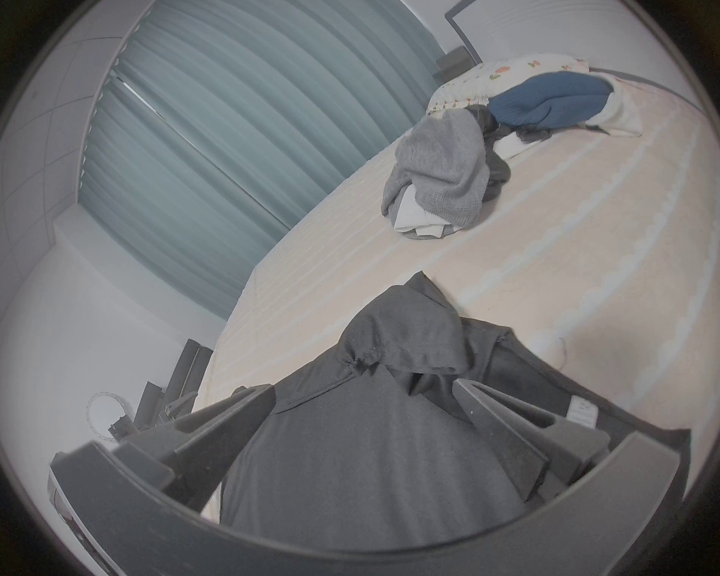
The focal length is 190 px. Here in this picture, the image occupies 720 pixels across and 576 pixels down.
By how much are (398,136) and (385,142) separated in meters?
0.097

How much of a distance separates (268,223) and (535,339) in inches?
65.95

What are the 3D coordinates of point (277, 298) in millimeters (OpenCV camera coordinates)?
(-247, 32, 560)

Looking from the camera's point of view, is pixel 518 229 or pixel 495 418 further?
pixel 518 229

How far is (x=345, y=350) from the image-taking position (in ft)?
0.641

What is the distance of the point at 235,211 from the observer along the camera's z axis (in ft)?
4.397

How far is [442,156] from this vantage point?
0.744 ft

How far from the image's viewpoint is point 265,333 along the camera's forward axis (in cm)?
47.2

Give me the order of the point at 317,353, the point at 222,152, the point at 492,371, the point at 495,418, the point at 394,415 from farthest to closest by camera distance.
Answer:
1. the point at 222,152
2. the point at 317,353
3. the point at 394,415
4. the point at 492,371
5. the point at 495,418

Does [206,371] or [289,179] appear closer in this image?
[206,371]

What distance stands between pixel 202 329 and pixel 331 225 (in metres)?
2.350

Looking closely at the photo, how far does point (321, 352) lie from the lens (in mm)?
280

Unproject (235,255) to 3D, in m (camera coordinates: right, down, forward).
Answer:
(-1.145, -0.303, 1.602)

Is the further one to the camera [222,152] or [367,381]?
[222,152]

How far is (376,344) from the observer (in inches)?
6.65

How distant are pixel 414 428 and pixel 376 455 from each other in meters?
0.046

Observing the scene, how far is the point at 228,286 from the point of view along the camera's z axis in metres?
1.837

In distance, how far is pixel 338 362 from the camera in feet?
0.786

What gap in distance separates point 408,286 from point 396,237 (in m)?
0.167

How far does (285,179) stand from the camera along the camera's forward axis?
48.66 inches

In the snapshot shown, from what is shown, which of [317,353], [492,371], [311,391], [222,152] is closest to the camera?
[492,371]

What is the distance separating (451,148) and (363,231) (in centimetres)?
25.0

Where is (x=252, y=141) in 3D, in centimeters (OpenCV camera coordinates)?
(-72.8, -99.6, 102.4)
